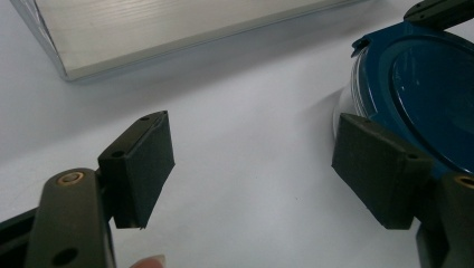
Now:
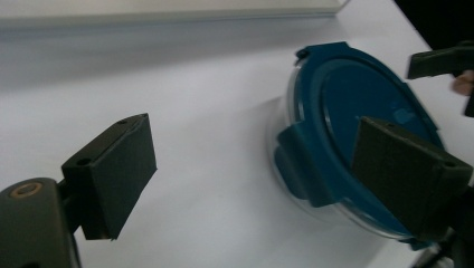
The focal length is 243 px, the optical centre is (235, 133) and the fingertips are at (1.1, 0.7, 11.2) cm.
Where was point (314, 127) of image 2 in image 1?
[394, 117]
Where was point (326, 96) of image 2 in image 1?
[397, 83]
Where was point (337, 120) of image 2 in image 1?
[414, 106]
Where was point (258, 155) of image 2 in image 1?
[325, 154]
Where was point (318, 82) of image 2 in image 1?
[385, 69]
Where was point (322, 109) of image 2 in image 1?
[396, 98]
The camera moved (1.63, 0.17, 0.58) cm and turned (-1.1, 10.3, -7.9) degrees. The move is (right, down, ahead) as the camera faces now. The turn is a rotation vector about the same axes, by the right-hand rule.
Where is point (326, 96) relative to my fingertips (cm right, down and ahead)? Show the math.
In image 1: (397, 83)
Lens distortion: small
With the camera's turn undone = (397, 83) rotated by (1.1, -10.3, 7.9) degrees = (346, 101)
Shift in x = 346 - 326 = 20 px
Pixels from centre = 346 - 235 = 111 px
Depth = (focal length * move right - pixels from centre * move ahead) / shift = (243 * 1.63 - 111 * 0.58) / 20 = (396.09 - 64.38) / 20 = 331.71 / 20 = 16.6 cm
Right of the camera = (x - centre x) * depth / focal length = (326 - 235) * 16.6 / 243 = 6.2 cm
Down from the camera = (y - centre y) * depth / focal length = (96 - 133) * 16.6 / 243 = -2.5 cm
Offset = (right, down, depth) - fingertips = (6.2, -2.5, 16.6) - (1.1, 0.7, 11.2) = (5.1, -3.2, 5.4) cm
Would the fingertips close on that exact spot? no
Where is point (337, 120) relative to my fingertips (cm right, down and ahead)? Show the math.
In image 1: (414, 106)
Lens distortion: small, but there's too little parallax to triangulate reliably
Depth by eye ≈ 15.3 cm
Right of the camera = (x - centre x) * depth / focal length = (337 - 235) * 15.3 / 243 = 6.4 cm
Down from the camera = (y - centre y) * depth / focal length = (120 - 133) * 15.3 / 243 = -0.8 cm
Offset = (right, down, depth) - fingertips = (6.4, -0.8, 15.3) - (1.1, 0.7, 11.2) = (5.3, -1.5, 4.1) cm
Would the fingertips close on that exact spot? no
